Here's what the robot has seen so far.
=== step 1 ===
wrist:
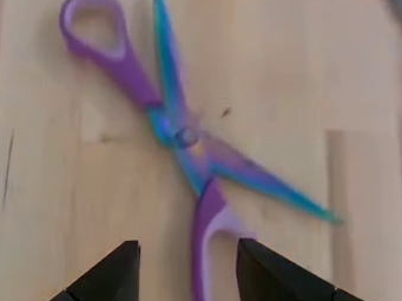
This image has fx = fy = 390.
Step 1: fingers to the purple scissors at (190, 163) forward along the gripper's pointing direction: 9.5 cm
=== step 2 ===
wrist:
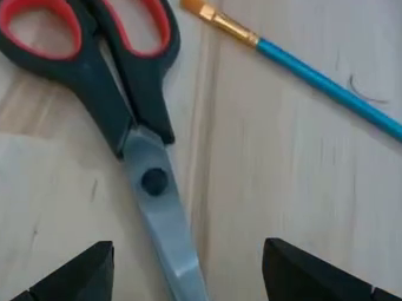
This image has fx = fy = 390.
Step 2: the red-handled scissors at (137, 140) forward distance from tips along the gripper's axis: 4.8 cm
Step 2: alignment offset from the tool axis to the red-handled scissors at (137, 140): 1.9 cm to the left and 2.5 cm up
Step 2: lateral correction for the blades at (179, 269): 0.4 cm to the left
